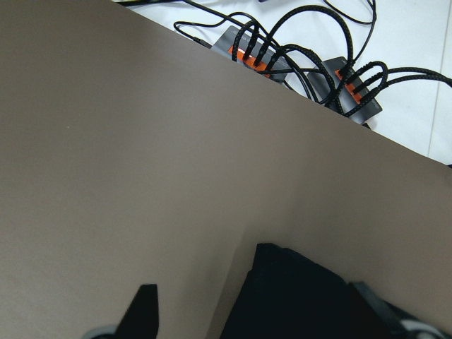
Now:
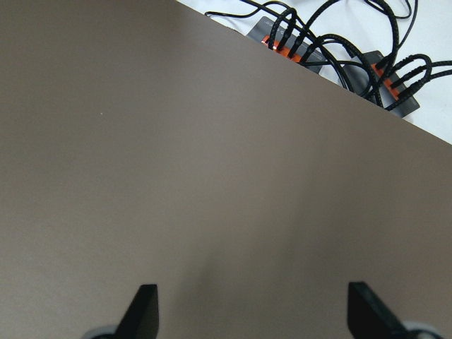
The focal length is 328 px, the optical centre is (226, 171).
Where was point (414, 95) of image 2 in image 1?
[375, 97]
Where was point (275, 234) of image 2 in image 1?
[236, 237]
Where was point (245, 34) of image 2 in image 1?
[212, 43]
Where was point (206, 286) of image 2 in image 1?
[170, 288]
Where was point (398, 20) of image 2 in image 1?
[363, 26]
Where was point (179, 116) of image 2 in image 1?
[144, 128]
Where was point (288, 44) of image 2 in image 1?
[253, 52]
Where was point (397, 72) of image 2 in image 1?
[360, 77]
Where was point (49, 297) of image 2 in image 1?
[20, 303]
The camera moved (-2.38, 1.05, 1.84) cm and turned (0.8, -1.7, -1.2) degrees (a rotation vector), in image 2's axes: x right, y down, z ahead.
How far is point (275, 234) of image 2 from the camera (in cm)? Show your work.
Same point in image 1: (236, 237)
Lens distortion: small
With the camera's turn undone = (236, 237) rotated by (-0.8, 1.7, 1.2) degrees = (244, 242)
Parallax in x = 244 - 275 = -31 px
Pixels from centre = 244 - 226 = 18 px
Depth = (focal length * move right - pixels from centre * move ahead) / parallax = (328 * (-2.38) - 18 * 1.84) / (-31) = (-780.64 - 33.12) / (-31) = -813.76 / (-31) = 26.3 cm
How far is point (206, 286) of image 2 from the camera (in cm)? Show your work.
Same point in image 1: (170, 288)
Lens distortion: small
With the camera's turn undone = (170, 288) rotated by (-0.8, 1.7, 1.2) degrees = (177, 292)
Parallax in x = 177 - 206 = -29 px
Pixels from centre = 177 - 226 = -49 px
Depth = (focal length * move right - pixels from centre * move ahead) / parallax = (328 * (-2.38) - (-49) * 1.84) / (-29) = (-780.64 - (-90.16)) / (-29) = -690.48 / (-29) = 23.8 cm
